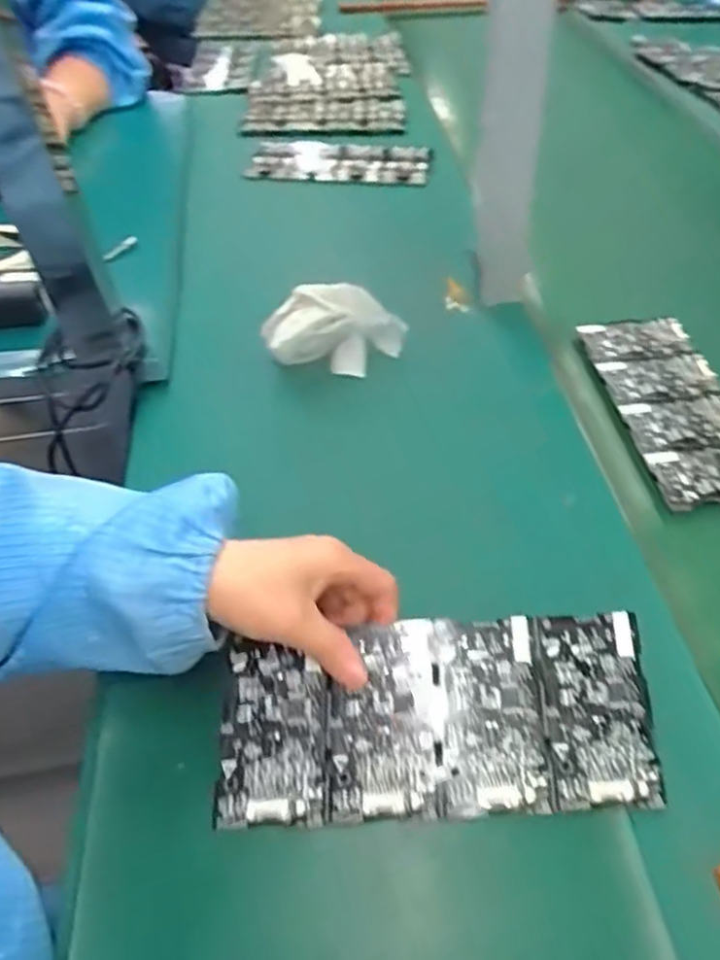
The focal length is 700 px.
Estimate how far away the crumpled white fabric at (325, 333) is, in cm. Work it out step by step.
Edge pixels: (264, 322), (403, 347)
True span ≈ 12.2 cm
Apparent span = √((403 − 264)² + (347 − 322)²) = 141 px
Depth = focal length × true span / apparent span = 700 × 12.2 / 141 = 60.6 cm
